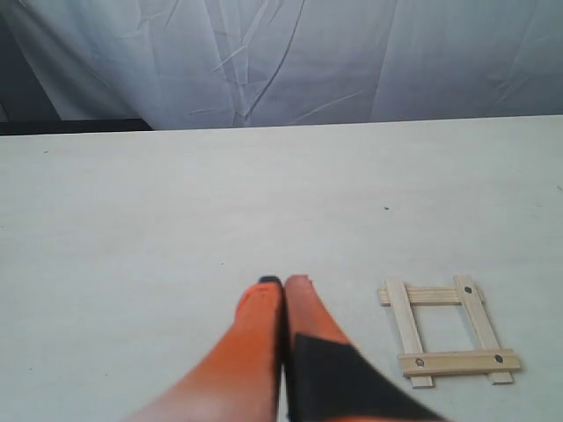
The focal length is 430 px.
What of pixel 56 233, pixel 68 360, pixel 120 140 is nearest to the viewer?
pixel 68 360

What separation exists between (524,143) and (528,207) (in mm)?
164

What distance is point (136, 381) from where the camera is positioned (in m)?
0.380

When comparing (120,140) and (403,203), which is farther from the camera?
(120,140)

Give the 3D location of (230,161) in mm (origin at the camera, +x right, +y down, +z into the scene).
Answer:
(-70, -43, 614)

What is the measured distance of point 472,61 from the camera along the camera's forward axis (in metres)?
0.805

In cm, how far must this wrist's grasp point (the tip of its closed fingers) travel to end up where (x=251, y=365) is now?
4.6

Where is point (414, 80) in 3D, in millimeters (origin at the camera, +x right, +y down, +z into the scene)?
(252, -209, 816)

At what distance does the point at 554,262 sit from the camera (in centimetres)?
50.9

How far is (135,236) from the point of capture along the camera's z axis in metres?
0.500

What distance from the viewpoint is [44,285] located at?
44.5cm

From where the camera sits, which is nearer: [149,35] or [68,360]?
[68,360]

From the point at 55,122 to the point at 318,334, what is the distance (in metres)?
1.017

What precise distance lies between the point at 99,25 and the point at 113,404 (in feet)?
1.931

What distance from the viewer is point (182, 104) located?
805mm

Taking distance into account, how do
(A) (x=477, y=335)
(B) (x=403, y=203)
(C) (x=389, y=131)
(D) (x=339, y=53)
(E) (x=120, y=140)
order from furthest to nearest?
(D) (x=339, y=53) > (C) (x=389, y=131) > (E) (x=120, y=140) > (B) (x=403, y=203) > (A) (x=477, y=335)

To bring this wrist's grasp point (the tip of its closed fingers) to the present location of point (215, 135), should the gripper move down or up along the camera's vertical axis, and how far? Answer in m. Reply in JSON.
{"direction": "up", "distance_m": 0.117}

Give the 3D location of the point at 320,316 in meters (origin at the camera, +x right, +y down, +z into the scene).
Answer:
(0.009, 0.027, 0.093)

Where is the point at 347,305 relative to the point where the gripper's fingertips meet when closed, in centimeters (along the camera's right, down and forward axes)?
(6.8, 8.6, 32.9)

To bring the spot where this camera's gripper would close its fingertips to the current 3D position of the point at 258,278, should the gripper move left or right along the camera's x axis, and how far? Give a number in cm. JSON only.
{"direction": "left", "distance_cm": 2.5}

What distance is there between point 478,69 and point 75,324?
0.780 meters

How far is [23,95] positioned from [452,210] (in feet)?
2.925

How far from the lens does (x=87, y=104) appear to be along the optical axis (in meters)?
0.911

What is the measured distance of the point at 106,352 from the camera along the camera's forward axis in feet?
1.301

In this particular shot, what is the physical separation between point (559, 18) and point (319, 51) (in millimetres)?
424

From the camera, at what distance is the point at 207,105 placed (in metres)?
0.810

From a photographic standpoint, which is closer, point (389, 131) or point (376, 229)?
point (376, 229)
